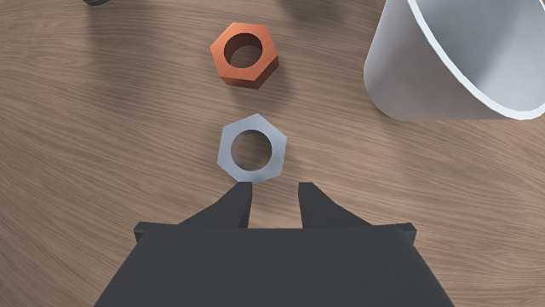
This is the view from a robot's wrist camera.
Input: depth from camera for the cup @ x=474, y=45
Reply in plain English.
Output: Roughly 12.0 centimeters from the viewpoint.
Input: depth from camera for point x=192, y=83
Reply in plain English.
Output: Roughly 18.0 centimeters from the viewpoint.
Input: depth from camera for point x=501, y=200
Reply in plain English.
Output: Roughly 16.2 centimeters from the viewpoint.
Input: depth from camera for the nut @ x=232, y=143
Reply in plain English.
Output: Roughly 15.9 centimeters from the viewpoint.
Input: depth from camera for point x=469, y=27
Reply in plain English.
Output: Roughly 11.7 centimeters from the viewpoint.
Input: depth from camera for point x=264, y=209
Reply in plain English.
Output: Roughly 17.5 centimeters from the viewpoint.
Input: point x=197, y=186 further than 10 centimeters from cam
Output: Yep
